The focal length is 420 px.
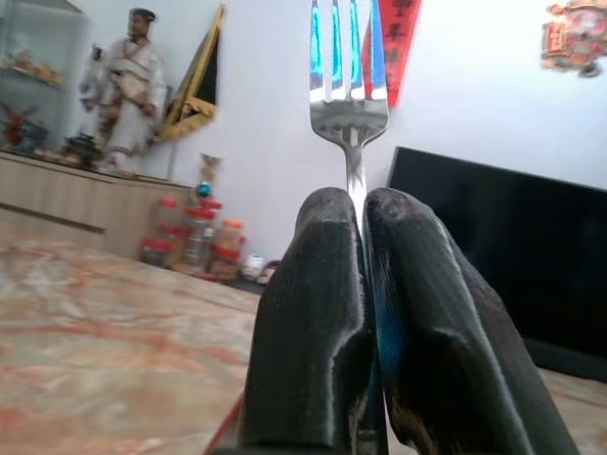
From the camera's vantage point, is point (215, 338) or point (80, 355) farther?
point (215, 338)

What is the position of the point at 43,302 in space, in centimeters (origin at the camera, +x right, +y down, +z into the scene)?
(-37.4, 10.7, 57.3)

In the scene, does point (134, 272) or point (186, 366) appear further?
point (134, 272)

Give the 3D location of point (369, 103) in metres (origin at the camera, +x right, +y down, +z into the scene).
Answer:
(0.019, -0.037, 0.122)

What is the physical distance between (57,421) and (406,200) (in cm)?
37.6

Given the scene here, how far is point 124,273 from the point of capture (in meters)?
0.85

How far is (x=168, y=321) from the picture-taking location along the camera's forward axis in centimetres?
62.1

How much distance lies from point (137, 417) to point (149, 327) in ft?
0.73

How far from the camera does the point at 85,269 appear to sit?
0.81 m

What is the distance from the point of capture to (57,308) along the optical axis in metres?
0.57

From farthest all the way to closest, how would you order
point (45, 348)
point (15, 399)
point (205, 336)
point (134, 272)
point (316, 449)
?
point (134, 272)
point (205, 336)
point (45, 348)
point (15, 399)
point (316, 449)

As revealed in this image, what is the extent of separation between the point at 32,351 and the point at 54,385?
0.267 feet

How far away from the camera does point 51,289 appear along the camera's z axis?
2.075ft

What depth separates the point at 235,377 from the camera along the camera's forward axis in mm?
494

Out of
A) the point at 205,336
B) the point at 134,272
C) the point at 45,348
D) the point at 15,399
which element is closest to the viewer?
the point at 15,399

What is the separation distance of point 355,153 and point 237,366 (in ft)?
1.54

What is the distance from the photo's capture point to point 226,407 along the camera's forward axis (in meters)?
0.42

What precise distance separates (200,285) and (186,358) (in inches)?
15.19

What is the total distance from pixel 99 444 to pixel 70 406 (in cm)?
6.1

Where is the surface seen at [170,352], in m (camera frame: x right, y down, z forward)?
(-0.171, 0.160, 0.517)

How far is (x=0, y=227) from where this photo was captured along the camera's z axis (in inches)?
37.95

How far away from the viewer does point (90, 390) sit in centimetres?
39.1
